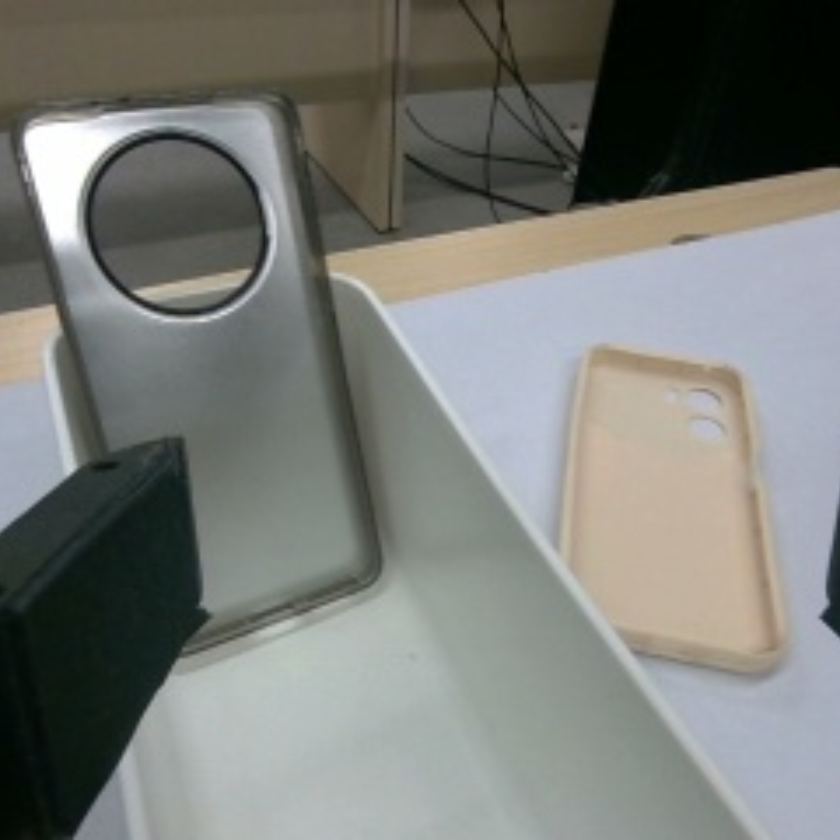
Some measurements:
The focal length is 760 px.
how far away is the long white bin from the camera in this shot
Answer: 196 millimeters
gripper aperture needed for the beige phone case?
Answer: 86 millimeters
